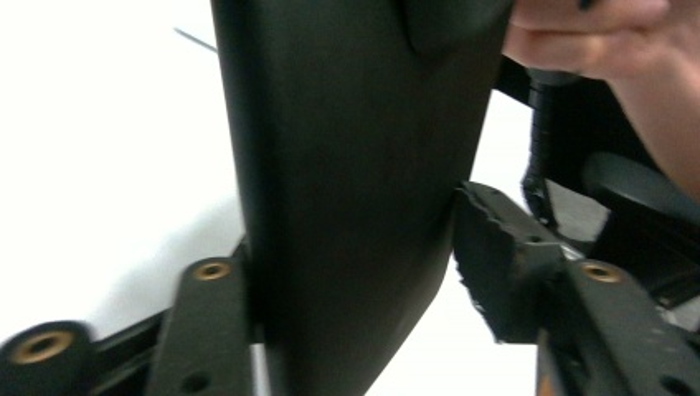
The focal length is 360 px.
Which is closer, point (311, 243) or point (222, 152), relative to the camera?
point (311, 243)

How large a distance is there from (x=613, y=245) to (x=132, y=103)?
1.445ft

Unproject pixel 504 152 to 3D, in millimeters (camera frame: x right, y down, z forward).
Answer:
(163, -48, 379)

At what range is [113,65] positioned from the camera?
0.282 metres

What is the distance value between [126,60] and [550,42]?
1.001ft

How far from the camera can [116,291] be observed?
174 mm

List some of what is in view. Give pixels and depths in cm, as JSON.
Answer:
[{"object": "case", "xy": [347, 165], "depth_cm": 6.6}]

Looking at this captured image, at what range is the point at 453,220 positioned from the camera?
0.120 metres

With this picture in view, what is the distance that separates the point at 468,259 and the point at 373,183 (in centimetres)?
4.2

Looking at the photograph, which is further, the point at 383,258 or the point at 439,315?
the point at 439,315

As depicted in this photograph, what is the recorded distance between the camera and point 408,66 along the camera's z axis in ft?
0.222

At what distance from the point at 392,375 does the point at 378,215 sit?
14.6 cm

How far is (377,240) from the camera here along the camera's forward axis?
0.084 m

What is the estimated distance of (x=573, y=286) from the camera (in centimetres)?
6.4

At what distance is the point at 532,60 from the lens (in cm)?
15.7

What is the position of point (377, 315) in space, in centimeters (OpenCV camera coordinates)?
(0.8, 3.3, 10.0)

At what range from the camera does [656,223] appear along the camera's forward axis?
0.316 m

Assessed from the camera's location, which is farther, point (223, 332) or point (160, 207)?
point (160, 207)
